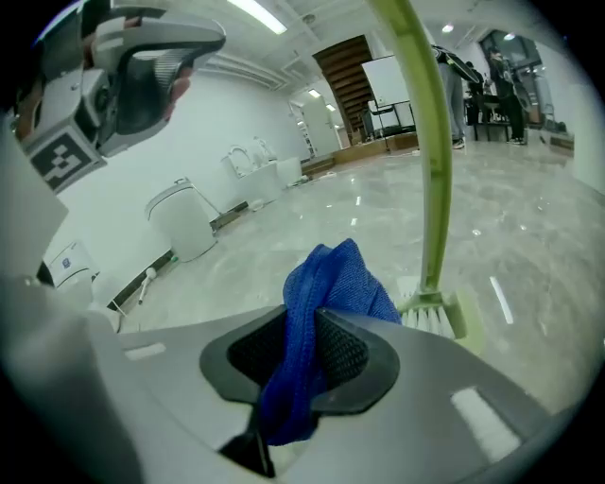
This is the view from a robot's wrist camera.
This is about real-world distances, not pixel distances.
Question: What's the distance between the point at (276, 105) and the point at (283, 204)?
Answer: 137.2 inches.

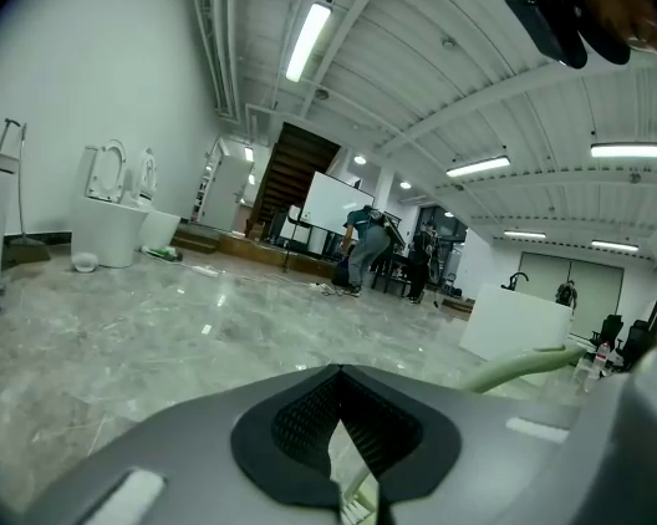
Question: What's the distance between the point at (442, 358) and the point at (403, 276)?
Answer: 126.5 inches.

